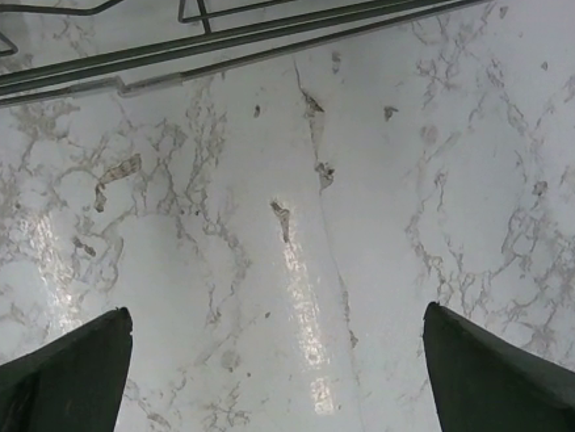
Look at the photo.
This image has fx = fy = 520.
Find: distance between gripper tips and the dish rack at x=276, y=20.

0.217 m

